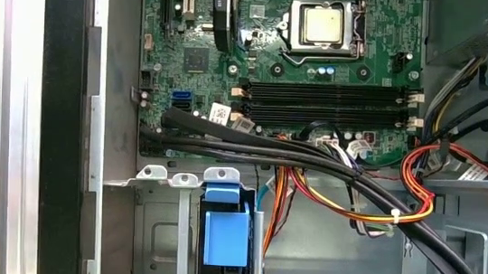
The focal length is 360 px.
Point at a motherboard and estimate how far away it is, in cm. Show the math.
Pixel: (260, 47)
Opposite edges: (141, 53), (420, 63)
Apparent size = √((420 - 141)² + (63 - 53)²) = 279 px
Actual size ≈ 24.6 cm
Distance from the camera = focal length × actual size / apparent size = 360 × 24.6 / 279 = 31.7 cm
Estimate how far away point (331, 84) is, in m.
0.310
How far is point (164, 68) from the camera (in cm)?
31.5
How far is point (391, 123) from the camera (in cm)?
30.5
